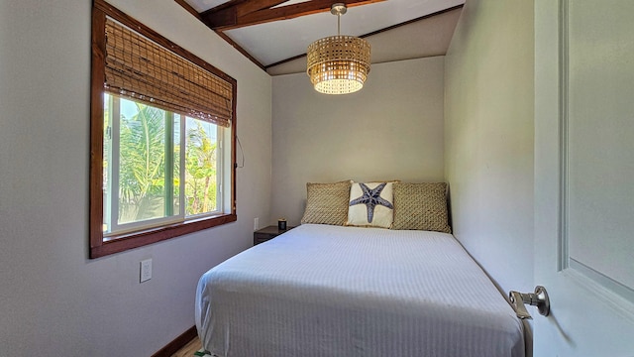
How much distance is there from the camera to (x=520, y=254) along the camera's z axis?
3.23ft

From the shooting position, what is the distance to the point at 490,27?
129 cm

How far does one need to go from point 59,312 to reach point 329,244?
1372 millimetres

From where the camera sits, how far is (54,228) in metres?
1.13

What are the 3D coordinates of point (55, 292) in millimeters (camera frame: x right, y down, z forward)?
(-1130, 491, 1133)

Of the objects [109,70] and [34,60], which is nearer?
[34,60]

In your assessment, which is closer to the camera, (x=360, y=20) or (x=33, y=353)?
(x=33, y=353)

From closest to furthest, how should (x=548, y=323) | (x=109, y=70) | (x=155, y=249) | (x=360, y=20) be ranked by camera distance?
(x=548, y=323), (x=109, y=70), (x=155, y=249), (x=360, y=20)

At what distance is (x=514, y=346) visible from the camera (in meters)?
0.84

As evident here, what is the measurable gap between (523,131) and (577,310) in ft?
2.33

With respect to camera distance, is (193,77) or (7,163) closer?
(7,163)

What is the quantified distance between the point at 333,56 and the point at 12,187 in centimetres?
165

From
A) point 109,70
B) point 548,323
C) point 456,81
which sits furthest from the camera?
point 456,81

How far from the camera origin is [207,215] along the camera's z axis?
7.15ft

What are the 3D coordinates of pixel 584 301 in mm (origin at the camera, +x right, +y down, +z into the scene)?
(458, 211, 448)

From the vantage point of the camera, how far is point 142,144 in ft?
5.30

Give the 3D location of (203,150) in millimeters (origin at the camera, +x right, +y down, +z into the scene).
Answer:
(-934, -232, 2154)

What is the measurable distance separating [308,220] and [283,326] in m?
1.49

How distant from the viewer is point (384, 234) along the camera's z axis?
6.86 feet

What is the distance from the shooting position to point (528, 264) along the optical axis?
0.93 meters

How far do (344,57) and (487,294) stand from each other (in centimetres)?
147

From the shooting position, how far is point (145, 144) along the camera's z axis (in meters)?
1.63

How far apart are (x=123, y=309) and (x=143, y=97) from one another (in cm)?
118
